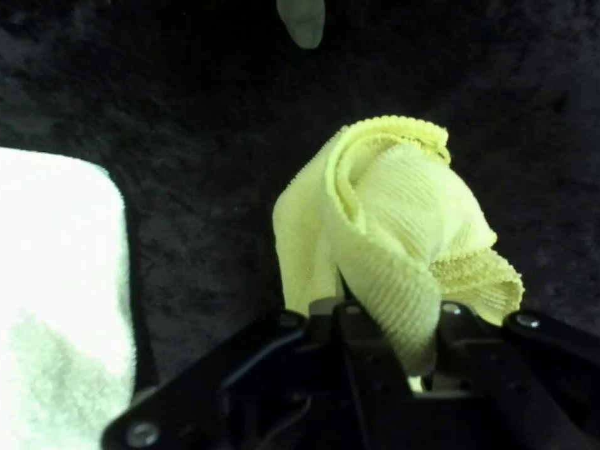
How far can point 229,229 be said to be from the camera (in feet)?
0.762

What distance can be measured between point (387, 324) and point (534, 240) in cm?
14.8

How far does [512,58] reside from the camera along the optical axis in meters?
0.238

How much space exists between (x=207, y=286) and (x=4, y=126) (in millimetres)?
129

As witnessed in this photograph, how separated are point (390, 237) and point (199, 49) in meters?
0.152

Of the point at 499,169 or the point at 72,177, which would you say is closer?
the point at 72,177

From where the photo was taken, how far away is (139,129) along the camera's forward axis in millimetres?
230

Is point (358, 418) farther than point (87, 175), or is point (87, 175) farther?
point (87, 175)

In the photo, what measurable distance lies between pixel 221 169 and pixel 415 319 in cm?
13.9

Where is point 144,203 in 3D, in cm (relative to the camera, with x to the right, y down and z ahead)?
(-7.9, -1.1, 23.0)

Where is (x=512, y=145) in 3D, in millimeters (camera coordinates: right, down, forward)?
(109, -41, 238)

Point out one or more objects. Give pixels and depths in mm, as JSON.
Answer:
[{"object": "yellow-green towel", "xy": [398, 206], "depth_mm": 144}]

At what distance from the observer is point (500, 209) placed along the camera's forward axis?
23.8cm

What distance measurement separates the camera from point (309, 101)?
9.21 inches

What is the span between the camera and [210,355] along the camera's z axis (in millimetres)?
106

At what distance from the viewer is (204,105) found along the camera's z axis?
0.761 ft

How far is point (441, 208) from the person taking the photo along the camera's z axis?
0.146m

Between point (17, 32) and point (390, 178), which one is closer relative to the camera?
point (390, 178)
